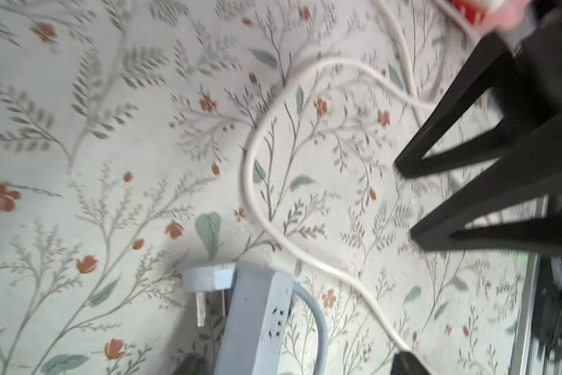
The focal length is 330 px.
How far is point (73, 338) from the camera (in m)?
0.198
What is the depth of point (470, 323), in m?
0.336
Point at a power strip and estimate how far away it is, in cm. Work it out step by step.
Position in the image: (260, 305)
Edges: (219, 353), (277, 365)
Span in the image = sqrt((277 - 219)**2 + (365 - 353)**2) = 59 px
Physical span ~ 3.7 cm
Distance = focal length * physical span / span in the image = 330 * 3.7 / 59 = 20.7 cm
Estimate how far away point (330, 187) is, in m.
0.289
